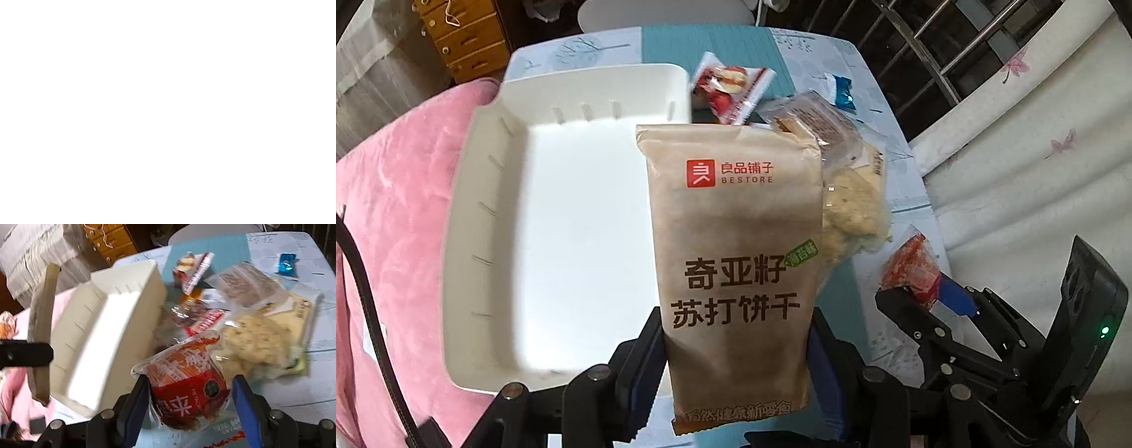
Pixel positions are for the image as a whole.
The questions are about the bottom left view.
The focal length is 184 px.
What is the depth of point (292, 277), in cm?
34.1
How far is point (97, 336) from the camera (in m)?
0.408
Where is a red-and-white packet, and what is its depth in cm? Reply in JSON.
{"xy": [193, 271], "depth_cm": 34.1}
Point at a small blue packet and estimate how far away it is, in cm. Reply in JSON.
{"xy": [286, 263], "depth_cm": 33.7}
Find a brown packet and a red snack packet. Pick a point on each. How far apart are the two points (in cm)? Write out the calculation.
Brown packet: pixel (42, 328), depth ≈ 11.4 cm
Red snack packet: pixel (187, 388), depth ≈ 10.1 cm
Difference across the image ≈ 12.6 cm
Depth difference = 11.4 - 10.1 = 1.3 cm
Total distance = sqrt(difference across the image^2 + depth difference^2) = sqrt(12.6^2 + 1.3^2) = 12.7 cm
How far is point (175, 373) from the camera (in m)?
0.106
